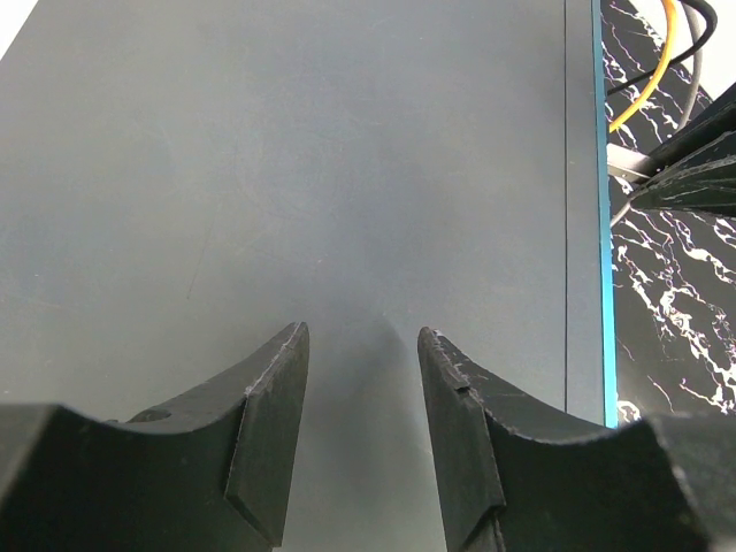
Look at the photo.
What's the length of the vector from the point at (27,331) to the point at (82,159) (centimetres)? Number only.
7.6
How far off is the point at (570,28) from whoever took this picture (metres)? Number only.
0.245
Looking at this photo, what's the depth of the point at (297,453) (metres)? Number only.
0.155
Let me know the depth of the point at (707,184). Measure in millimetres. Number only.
219
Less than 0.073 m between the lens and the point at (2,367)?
Nope
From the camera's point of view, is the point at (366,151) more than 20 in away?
Nope
